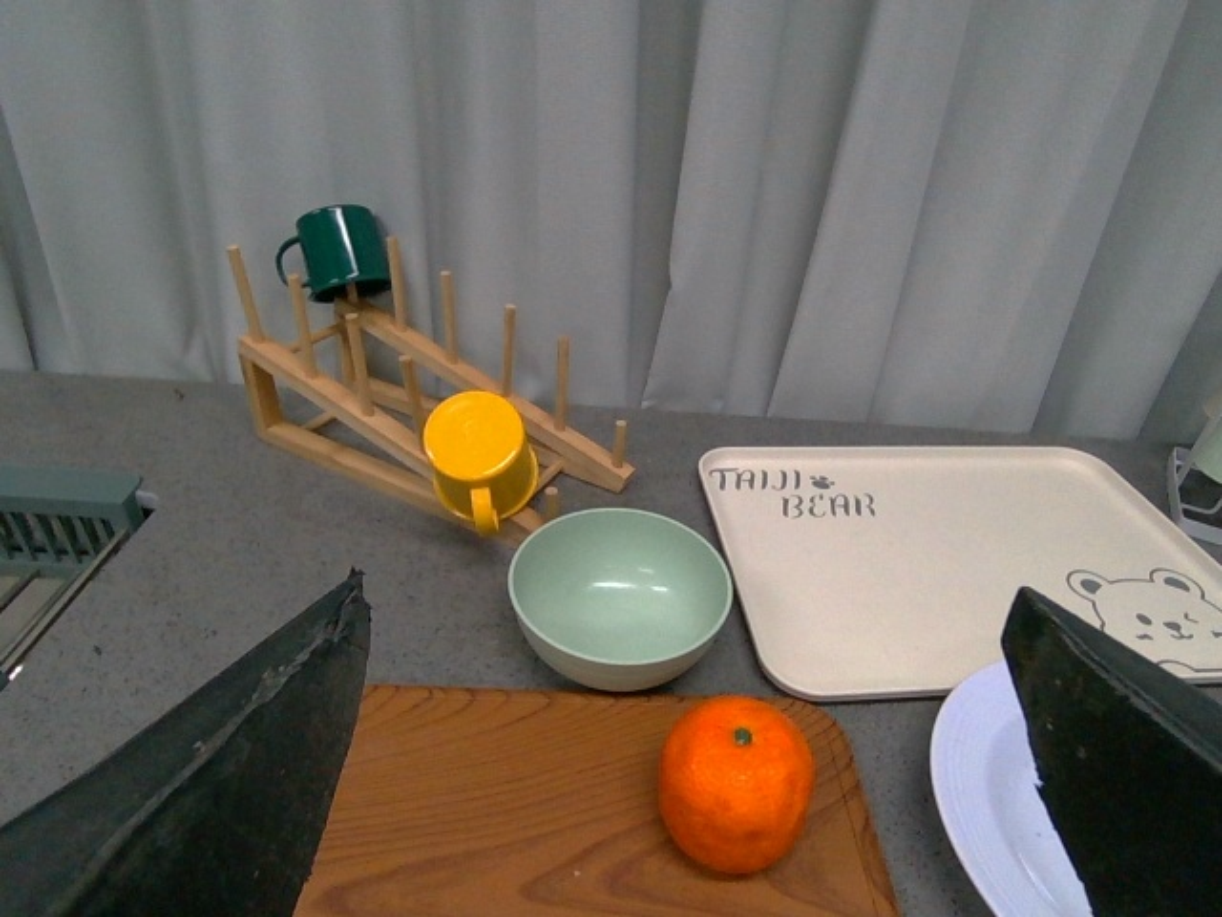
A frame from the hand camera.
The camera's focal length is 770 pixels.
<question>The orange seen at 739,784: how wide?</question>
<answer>around 0.068m</answer>
